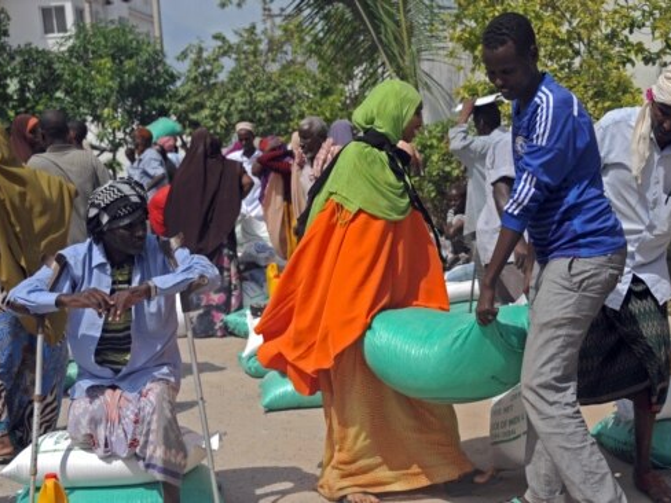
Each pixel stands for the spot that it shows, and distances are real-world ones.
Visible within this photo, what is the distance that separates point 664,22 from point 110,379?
6.05 metres

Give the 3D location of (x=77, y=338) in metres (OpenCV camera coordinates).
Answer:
(-1.10, 0.37, 4.69)

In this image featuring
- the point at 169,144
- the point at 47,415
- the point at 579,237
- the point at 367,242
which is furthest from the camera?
the point at 169,144

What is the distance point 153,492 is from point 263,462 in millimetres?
1169

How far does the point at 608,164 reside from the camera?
15.3ft

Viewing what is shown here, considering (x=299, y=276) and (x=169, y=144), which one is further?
(x=169, y=144)

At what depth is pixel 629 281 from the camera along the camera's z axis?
456 centimetres

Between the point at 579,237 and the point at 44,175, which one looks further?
the point at 44,175

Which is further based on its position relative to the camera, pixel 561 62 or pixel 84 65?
pixel 84 65

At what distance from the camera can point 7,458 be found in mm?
6006

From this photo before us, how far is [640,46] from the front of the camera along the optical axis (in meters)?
9.09

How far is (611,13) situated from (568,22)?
0.35 metres

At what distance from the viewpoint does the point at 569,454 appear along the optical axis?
161 inches

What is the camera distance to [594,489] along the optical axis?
13.3 ft

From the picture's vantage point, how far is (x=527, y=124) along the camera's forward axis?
4126mm

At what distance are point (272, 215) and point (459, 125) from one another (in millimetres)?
3646

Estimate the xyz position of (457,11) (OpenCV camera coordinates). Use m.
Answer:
(1.13, -2.24, 10.23)

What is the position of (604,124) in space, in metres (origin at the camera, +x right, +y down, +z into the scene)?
(1.16, -0.55, 4.73)

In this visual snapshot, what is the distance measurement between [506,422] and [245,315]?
4.87 metres

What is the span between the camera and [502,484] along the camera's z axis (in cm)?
512

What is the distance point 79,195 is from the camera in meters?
7.35

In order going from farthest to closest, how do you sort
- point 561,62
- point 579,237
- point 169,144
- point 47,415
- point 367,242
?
point 169,144, point 561,62, point 47,415, point 367,242, point 579,237

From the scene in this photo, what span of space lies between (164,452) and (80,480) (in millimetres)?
418
